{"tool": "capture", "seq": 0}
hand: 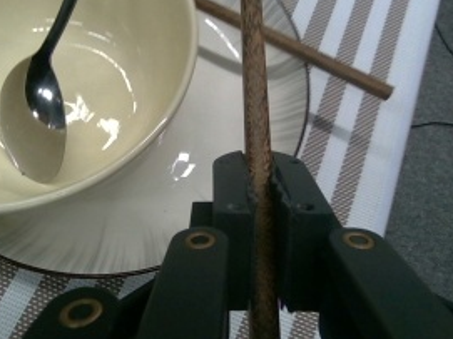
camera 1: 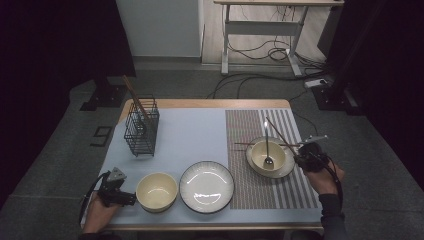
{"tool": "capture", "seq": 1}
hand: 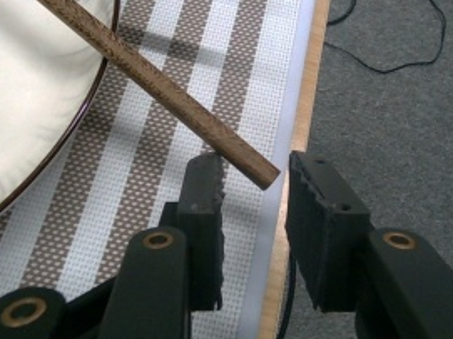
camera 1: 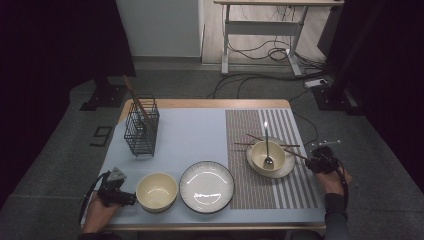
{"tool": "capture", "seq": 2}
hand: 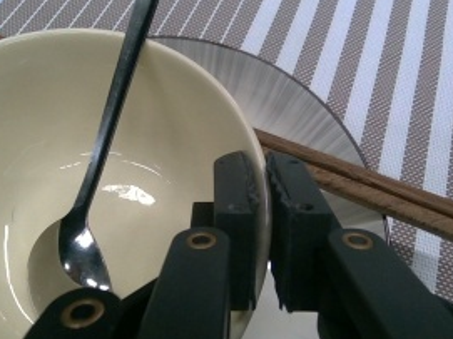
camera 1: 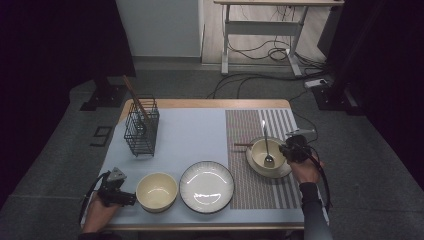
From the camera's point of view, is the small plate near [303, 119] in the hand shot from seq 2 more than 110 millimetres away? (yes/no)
yes
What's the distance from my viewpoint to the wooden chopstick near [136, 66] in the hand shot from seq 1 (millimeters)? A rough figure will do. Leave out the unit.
87
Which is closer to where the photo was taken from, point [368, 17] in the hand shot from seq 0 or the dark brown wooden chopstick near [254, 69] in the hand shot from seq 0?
dark brown wooden chopstick near [254, 69] in the hand shot from seq 0
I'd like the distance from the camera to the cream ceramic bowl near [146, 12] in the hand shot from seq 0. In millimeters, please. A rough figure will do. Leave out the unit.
153
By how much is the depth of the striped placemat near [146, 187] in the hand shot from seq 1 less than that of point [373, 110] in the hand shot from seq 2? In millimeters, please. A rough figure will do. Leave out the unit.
69
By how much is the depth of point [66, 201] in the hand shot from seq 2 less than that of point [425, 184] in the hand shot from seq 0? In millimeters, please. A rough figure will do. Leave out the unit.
777
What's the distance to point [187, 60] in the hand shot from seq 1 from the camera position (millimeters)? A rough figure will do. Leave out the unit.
143
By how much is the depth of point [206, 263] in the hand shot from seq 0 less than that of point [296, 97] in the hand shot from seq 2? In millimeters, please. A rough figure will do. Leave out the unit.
98
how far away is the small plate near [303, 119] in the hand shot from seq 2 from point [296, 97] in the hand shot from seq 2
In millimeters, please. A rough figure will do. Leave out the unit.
10
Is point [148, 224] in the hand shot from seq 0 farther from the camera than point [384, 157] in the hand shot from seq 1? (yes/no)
no
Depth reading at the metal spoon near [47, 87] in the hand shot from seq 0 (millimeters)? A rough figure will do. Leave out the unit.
141
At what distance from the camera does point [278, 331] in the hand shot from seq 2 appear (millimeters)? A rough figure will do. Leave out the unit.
141
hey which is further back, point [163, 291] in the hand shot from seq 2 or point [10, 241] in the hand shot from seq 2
point [10, 241] in the hand shot from seq 2
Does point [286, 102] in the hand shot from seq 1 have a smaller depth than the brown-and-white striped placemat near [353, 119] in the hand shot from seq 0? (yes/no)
yes
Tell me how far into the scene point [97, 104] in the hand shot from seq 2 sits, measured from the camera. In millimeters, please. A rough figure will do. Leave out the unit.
128
